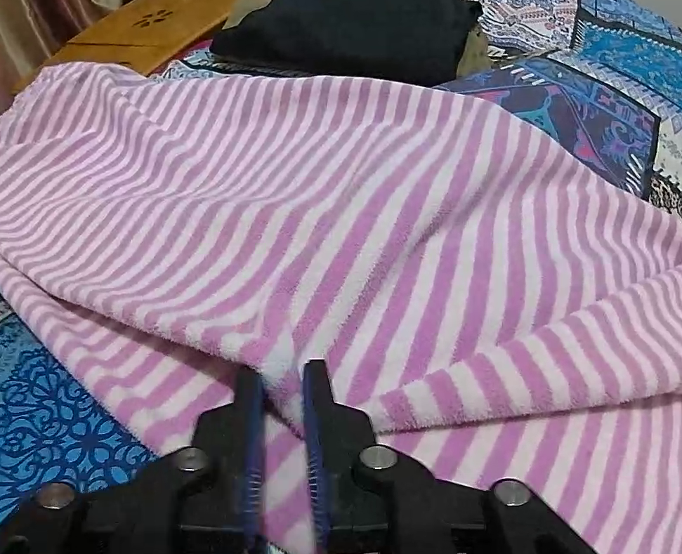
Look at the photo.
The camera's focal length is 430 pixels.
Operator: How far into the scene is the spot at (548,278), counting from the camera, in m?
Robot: around 0.172 m
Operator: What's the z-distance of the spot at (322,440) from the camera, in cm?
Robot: around 9.0 cm
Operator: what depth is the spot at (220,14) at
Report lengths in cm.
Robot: around 63.3 cm
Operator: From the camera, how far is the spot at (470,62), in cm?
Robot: around 36.1 cm
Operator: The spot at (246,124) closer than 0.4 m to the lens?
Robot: yep
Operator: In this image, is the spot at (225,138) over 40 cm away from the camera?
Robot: nope
